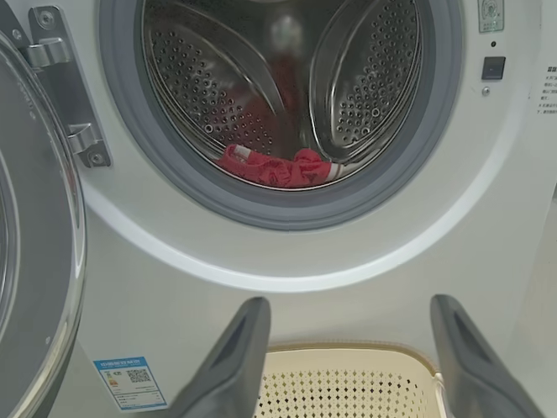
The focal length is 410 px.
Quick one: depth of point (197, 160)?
42 cm.
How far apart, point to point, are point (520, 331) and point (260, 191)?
51 cm.
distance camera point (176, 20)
65 cm.
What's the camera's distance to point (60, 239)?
26 cm.
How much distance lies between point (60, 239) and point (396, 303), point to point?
35 cm.
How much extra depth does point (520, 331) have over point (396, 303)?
15 cm.
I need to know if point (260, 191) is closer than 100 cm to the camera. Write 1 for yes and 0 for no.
1
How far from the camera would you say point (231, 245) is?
44 cm.
